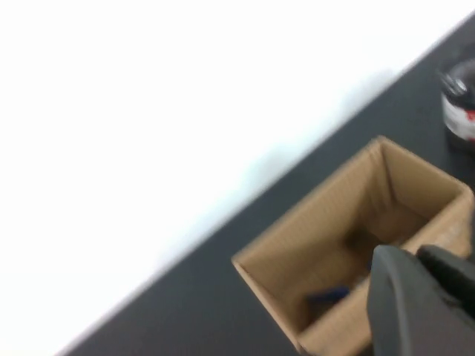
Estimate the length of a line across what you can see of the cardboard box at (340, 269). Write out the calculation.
Actual size ≈ 19.6 cm
Edge pixels: (277, 323), (451, 176)
Size in pixels = √((451 − 277)² + (323 − 176)²) = 228 px
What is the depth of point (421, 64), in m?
0.63
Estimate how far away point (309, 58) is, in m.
0.55
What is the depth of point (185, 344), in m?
0.56
